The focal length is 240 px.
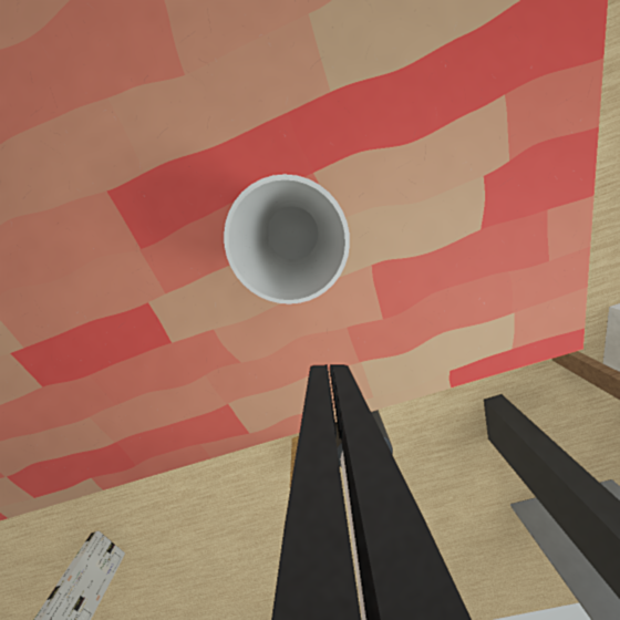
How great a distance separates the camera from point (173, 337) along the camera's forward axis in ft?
1.024

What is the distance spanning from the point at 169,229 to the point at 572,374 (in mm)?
2128

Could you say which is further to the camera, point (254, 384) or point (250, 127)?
point (254, 384)

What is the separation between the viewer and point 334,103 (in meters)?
0.228

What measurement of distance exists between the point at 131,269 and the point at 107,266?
25 millimetres

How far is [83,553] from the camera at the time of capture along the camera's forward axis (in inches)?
68.37

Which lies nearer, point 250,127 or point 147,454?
point 250,127

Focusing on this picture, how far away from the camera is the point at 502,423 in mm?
1362

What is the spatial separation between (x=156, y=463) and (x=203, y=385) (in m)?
0.181

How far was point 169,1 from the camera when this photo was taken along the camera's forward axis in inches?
7.87

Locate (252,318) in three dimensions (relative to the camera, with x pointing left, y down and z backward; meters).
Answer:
(0.072, 0.010, -0.306)

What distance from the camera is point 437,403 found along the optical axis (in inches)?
58.75

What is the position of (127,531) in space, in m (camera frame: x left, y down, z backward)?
(1.406, 1.714, -1.876)

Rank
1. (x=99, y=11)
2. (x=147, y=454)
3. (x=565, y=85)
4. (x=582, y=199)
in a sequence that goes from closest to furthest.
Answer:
1. (x=99, y=11)
2. (x=565, y=85)
3. (x=582, y=199)
4. (x=147, y=454)

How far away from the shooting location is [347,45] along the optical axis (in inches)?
8.39

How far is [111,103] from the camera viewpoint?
223 mm

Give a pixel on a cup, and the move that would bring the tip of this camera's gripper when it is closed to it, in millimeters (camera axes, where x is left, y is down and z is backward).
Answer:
(287,239), offset (33, -102, -163)

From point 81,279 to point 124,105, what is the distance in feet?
0.619
